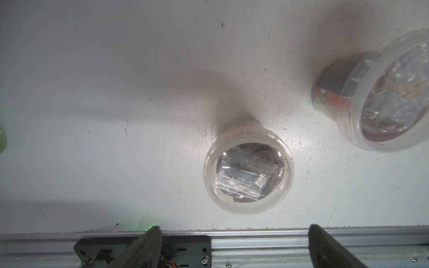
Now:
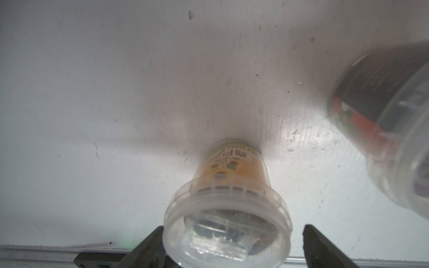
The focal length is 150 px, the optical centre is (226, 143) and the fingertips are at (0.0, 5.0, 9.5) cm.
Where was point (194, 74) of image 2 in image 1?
[220, 65]
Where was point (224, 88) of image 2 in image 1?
[241, 77]
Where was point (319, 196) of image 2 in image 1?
[305, 168]
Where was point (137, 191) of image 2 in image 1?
[155, 167]
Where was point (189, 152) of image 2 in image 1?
[207, 129]
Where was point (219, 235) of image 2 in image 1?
[242, 176]
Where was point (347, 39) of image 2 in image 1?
[323, 49]
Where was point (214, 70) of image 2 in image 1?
[234, 64]
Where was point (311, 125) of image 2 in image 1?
[300, 108]
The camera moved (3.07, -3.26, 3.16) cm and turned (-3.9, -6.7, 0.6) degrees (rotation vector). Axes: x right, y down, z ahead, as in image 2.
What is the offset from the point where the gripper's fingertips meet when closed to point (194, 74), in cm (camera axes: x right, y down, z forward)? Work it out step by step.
Same point in image 1: (220, 65)
Lens distortion: small
Corrected for the turn = (220, 65) rotated by (3.9, 6.7, -0.6) degrees = (237, 51)
Shift in x = 237 - 194 = 43 px
Pixels from centre = 237 - 226 = 11 px
Depth = (focal length * move right - pixels from centre * move ahead) / shift = (150 * 3.07 - 11 * 3.16) / 43 = (460.5 - 34.76) / 43 = 425.74 / 43 = 9.9 cm
Right of the camera ≈ -2.1 cm
Down from the camera ≈ -4.2 cm
Offset = (right, down, depth) - fingertips = (-2.1, -4.2, 9.9) - (0.0, 5.0, 9.5) = (-2.1, -9.2, 0.4) cm
Is that point where the fingertips would close? no
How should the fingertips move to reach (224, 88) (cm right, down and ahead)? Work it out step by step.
Same point in image 1: (241, 77)
Lens distortion: small
Corrected for the turn = (241, 77) rotated by (3.9, 6.7, -0.6) degrees = (259, 63)
Shift in x = 259 - 224 = 35 px
Pixels from centre = 259 - 226 = 33 px
Depth = (focal length * move right - pixels from centre * move ahead) / shift = (150 * 3.07 - 33 * 3.16) / 35 = (460.5 - 104.28) / 35 = 356.22 / 35 = 10.2 cm
Right of the camera ≈ -0.1 cm
Down from the camera ≈ -3.5 cm
Offset = (right, down, depth) - fingertips = (-0.1, -3.5, 10.2) - (0.0, 5.0, 9.5) = (-0.1, -8.5, 0.7) cm
Is that point where the fingertips would close? no
